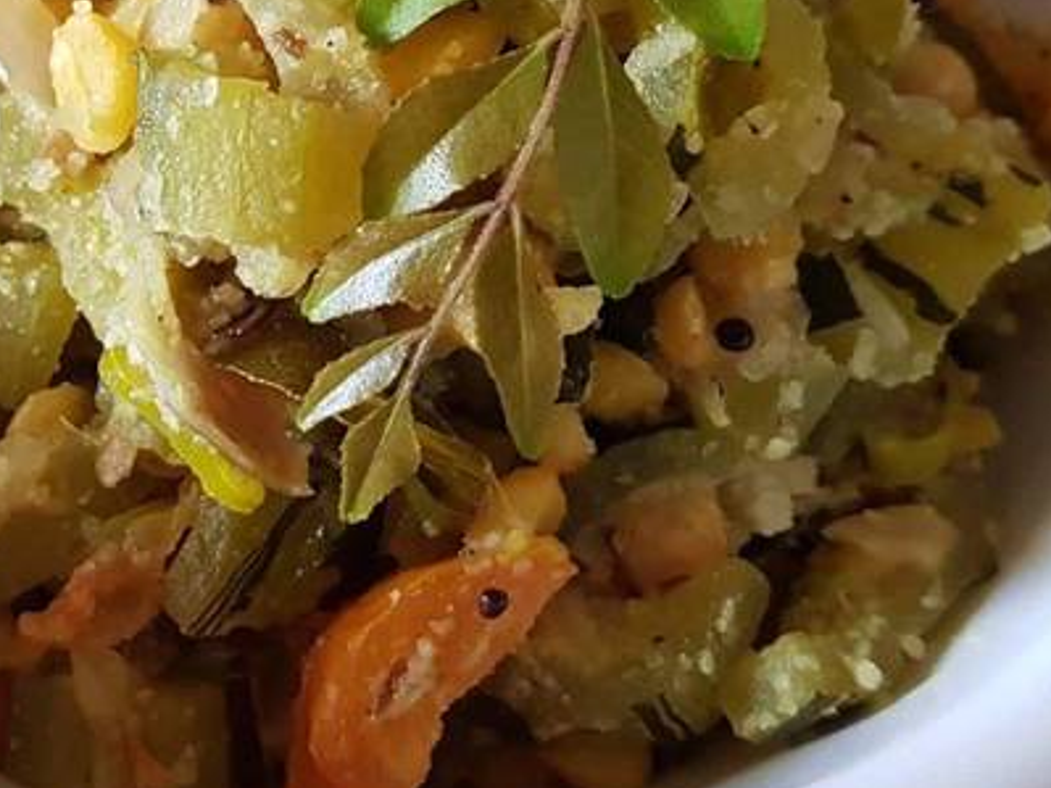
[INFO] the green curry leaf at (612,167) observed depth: 21.0 cm.
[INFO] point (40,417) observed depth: 23.1 cm.
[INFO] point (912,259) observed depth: 23.9 cm.
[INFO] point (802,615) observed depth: 23.5 cm.
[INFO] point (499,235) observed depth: 21.1 cm.
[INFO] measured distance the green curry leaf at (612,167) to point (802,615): 4.3 cm.
